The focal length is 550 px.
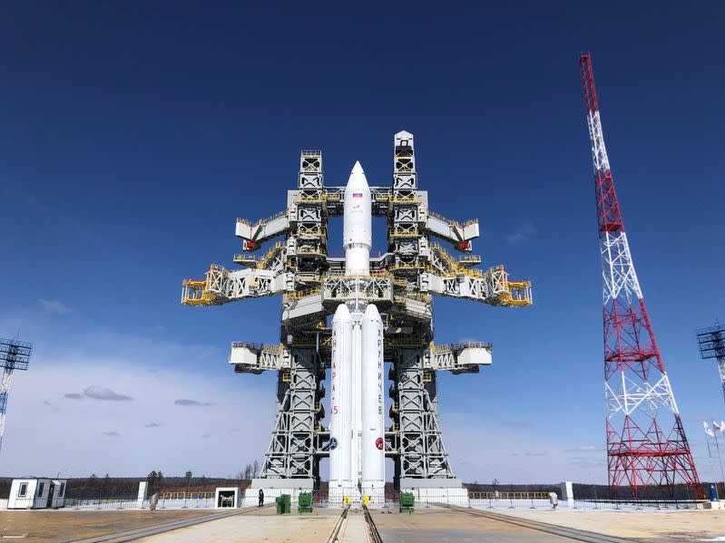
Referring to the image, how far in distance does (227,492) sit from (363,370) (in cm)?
1482

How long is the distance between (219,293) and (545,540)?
4638 cm

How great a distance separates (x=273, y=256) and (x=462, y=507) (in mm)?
33612

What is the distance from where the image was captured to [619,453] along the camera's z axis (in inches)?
2302

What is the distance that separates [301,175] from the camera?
65016 millimetres

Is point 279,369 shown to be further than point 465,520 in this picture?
Yes

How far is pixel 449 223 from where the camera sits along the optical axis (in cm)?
6700

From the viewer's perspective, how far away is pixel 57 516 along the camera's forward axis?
3510 centimetres

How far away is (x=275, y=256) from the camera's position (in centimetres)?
6370

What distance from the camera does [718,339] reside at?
67333mm

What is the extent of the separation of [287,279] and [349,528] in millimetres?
36114

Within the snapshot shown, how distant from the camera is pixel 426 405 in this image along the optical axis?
198 feet

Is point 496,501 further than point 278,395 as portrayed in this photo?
No

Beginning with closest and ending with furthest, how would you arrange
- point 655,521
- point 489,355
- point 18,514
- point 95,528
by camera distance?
point 95,528, point 655,521, point 18,514, point 489,355

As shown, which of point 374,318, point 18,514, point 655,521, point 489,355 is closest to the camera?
point 655,521

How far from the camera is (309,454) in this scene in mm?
57269

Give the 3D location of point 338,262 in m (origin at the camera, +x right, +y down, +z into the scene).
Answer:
(-2.78, -1.07, 64.38)

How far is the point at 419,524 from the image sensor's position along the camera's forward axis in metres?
28.0

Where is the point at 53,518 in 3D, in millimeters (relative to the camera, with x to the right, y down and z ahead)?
(-18522, 14829, 32752)

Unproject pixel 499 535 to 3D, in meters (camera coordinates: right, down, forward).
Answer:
(5.75, 11.08, 22.94)

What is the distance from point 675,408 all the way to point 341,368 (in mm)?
38018

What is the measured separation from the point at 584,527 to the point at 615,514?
11901 mm

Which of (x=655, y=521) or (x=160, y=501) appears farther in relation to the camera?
(x=160, y=501)
